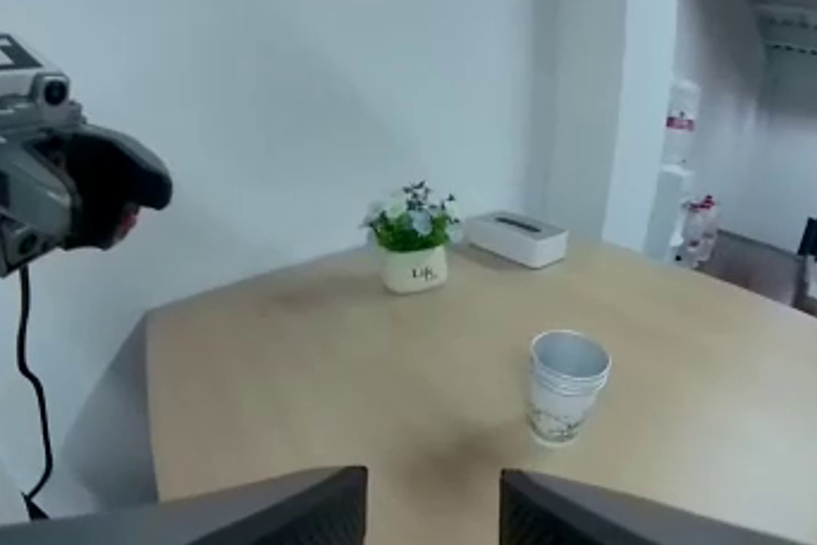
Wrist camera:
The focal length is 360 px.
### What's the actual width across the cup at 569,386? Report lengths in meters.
About 0.067 m.

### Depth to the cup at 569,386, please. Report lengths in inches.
About 12.2 in.

